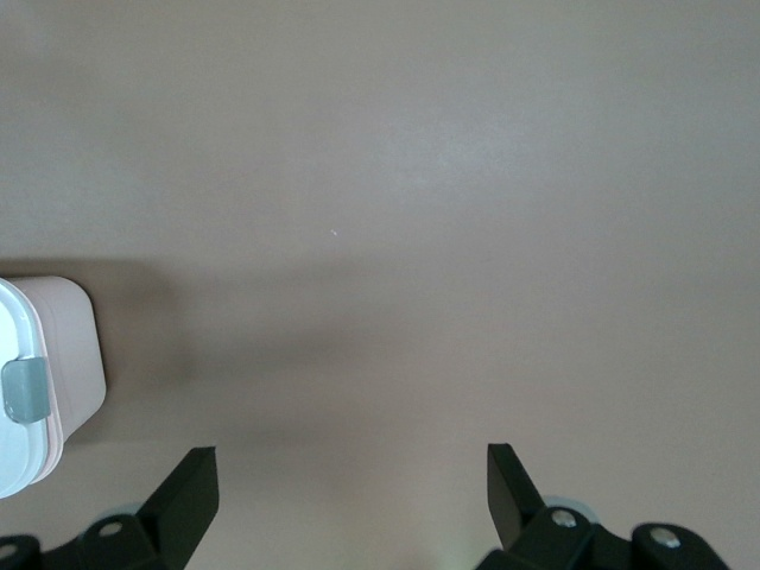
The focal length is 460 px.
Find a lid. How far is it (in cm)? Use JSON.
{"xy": [25, 403], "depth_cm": 46.6}
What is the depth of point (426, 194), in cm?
58.3
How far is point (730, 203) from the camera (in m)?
0.584
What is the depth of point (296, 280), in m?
0.603
